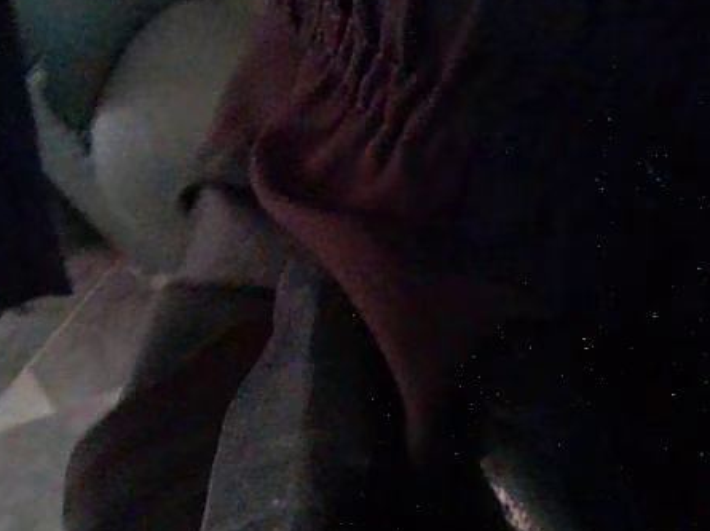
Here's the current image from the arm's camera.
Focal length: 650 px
farther from camera: point 497,139 than point 130,55?
=> no
Give me the depth of point 461,27. [inches] Round it. Reply in plain English.
=> Maybe 3 in.
What is the depth value of point 216,528, in inches? Round it. Reply in plain English.
=> Point 216,528 sits about 2 in away.
Please give distance of point 216,528 from point 461,27. [inches] Round it. Reply in plain English.
=> About 2 in, straight-line.
what depth is point 544,133 at
[inches] Round it. Reply in plain English.
=> Roughly 3 in from the viewpoint.
Quick one: depth of point 302,150, in inches? Round it. Reply in plain English.
=> Looks like 3 in.
Quick one: depth of point 492,37, in inches? Round it. Reply in plain English.
=> It's 3 in away.
